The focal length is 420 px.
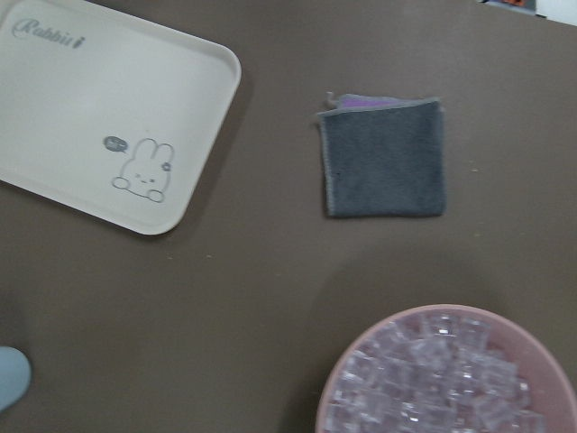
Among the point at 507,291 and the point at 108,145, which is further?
the point at 108,145

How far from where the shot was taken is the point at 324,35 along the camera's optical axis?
470 millimetres

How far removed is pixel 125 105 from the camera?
1.520 ft

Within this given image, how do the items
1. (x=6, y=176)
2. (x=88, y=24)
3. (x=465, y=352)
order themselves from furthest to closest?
(x=88, y=24) > (x=6, y=176) > (x=465, y=352)

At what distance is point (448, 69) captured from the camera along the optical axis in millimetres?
459

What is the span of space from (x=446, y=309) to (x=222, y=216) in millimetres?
237

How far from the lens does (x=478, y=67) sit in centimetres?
45.8

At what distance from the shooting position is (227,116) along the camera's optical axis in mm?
459

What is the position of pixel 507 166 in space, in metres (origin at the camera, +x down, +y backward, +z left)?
(-0.052, -0.441, -0.230)

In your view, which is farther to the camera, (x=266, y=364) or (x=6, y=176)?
(x=6, y=176)

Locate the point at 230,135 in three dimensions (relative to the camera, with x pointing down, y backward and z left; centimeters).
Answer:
(-8.7, -45.6, 6.5)

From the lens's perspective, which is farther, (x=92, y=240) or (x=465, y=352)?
(x=92, y=240)

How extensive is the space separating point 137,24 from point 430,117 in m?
0.344

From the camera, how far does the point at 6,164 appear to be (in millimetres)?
457

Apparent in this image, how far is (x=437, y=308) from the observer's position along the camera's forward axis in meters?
0.329

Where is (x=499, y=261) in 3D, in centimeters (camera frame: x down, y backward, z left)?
(4.7, -42.7, -21.5)

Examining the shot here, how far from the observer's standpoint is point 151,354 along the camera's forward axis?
0.423 meters

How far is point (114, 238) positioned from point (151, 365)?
0.137m

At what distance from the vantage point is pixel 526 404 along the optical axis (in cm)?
35.4

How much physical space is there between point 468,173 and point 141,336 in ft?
1.248

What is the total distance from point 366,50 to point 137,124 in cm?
26.7

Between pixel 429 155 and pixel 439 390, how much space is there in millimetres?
226

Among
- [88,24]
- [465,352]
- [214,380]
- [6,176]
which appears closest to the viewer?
[465,352]
